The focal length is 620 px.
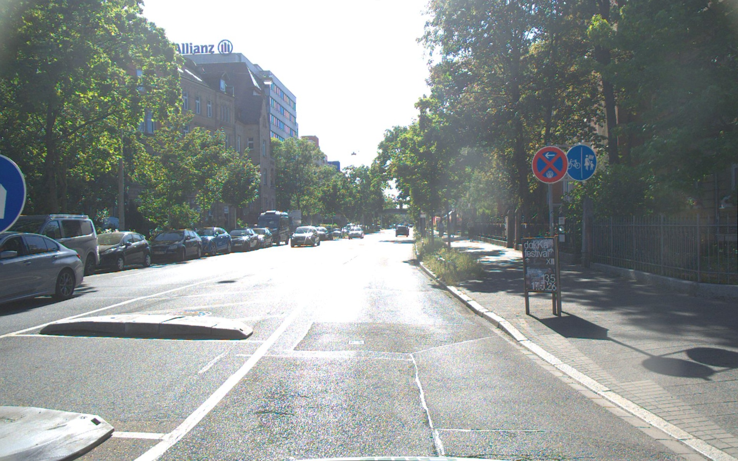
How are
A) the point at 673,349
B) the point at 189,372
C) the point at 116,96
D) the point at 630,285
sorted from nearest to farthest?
the point at 189,372 < the point at 673,349 < the point at 630,285 < the point at 116,96

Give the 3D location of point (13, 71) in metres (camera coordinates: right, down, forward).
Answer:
(-8.56, -3.51, 14.69)

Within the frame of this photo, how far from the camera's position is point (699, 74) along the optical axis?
42.7ft

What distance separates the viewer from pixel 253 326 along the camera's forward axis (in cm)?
924

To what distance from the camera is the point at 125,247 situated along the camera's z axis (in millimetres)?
24115

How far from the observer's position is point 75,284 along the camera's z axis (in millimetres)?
13665

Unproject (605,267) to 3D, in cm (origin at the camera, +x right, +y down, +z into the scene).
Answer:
(622, 105, 1672)

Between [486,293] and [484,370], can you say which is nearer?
[484,370]

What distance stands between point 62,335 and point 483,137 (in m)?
21.8

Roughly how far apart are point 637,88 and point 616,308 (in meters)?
7.13

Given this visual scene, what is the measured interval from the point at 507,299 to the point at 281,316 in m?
4.63

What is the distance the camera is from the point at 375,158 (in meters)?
71.7

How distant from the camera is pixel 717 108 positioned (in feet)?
40.7

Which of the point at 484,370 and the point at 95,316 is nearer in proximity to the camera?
the point at 484,370

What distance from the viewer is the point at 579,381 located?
6426mm

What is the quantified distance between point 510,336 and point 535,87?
611 inches

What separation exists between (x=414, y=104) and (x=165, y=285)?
1182 cm

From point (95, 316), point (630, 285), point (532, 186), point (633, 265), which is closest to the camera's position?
point (95, 316)

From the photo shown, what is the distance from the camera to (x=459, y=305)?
1276 cm

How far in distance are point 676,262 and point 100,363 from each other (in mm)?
10735

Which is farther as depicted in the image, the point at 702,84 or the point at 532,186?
the point at 532,186

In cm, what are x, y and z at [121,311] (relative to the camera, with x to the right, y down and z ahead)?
(-449, 143, 1101)

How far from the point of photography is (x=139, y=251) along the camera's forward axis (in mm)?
25033
